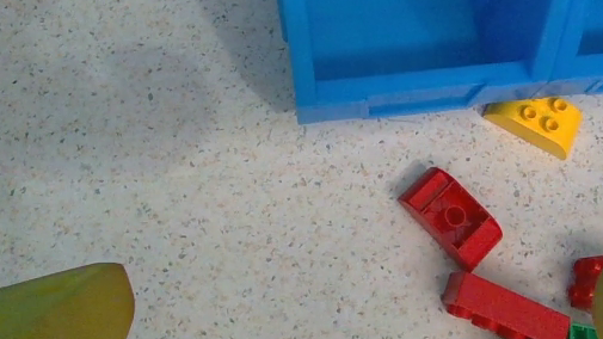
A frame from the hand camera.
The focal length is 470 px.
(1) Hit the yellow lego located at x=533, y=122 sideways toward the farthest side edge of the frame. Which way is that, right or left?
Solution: Left.
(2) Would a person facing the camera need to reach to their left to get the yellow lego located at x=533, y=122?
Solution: Yes.
